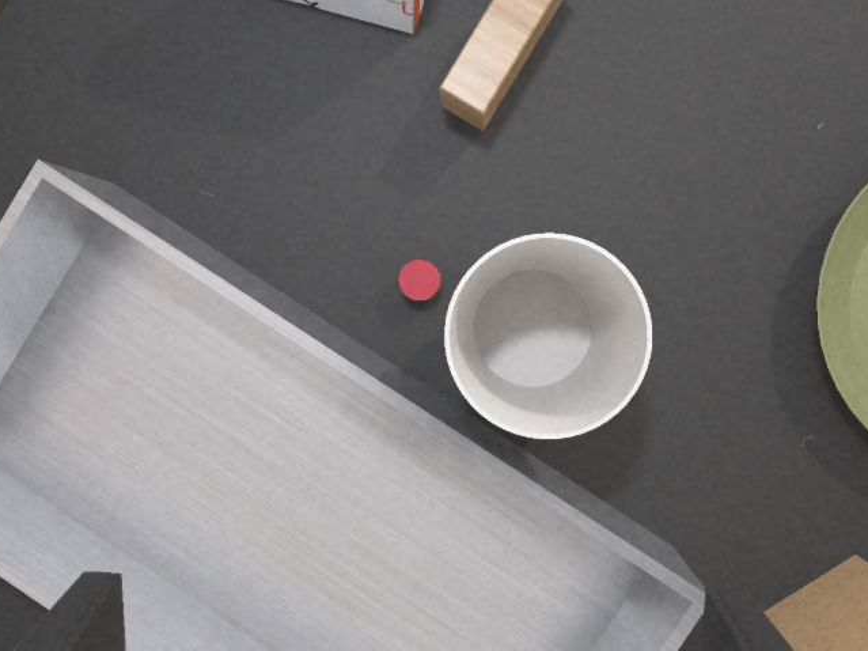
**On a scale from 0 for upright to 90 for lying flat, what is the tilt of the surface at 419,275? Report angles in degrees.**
90

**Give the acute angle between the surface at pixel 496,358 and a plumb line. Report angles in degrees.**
90

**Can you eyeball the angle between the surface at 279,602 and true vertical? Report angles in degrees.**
90

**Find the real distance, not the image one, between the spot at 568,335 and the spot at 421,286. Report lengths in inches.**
2.7

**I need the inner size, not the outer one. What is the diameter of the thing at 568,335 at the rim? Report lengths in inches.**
2.6

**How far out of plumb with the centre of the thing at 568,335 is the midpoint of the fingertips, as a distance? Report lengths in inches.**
2.2

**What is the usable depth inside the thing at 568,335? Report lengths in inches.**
3.8

